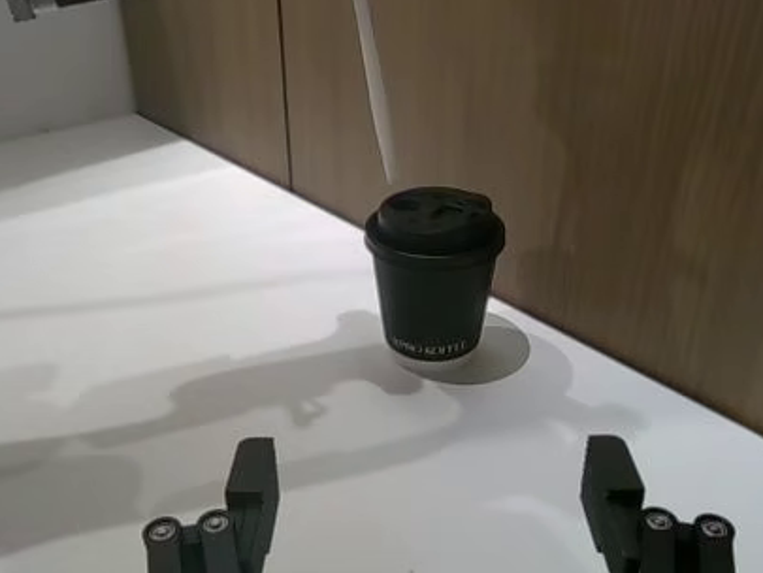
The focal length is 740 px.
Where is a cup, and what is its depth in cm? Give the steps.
Position in the image: (434, 278)
Opposite edges: (434, 187), (434, 360)
Apparent size = 360 - 187 = 173 px
Actual size ~ 11.4 cm
Distance from the camera = focal length * actual size / apparent size = 740 * 11.4 / 173 = 48.8 cm
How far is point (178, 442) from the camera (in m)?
0.447
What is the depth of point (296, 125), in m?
0.723
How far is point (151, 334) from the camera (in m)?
0.545
